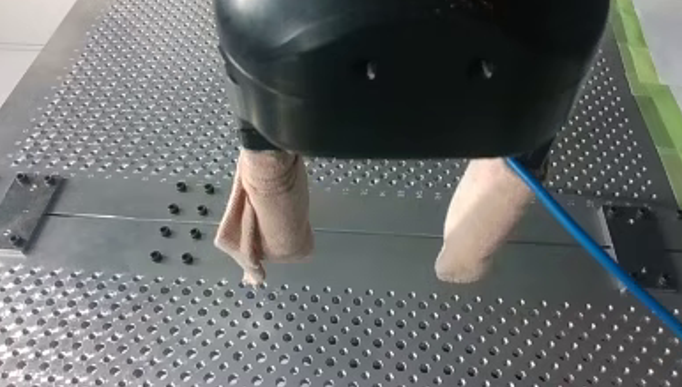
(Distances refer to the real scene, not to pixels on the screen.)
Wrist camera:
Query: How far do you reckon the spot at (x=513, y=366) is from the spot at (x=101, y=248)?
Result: 40.2cm or so.
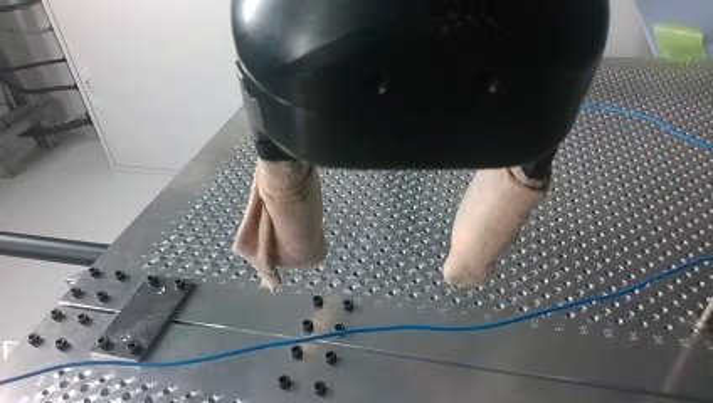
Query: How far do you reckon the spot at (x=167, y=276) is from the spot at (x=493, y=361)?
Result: 33.0cm or so.
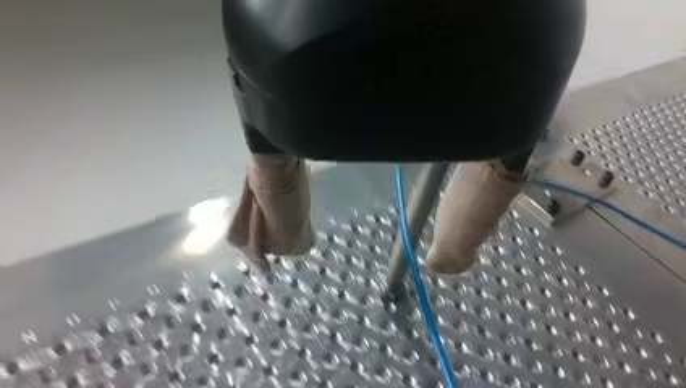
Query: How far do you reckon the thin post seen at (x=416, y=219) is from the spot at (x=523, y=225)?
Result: 14.5cm or so.
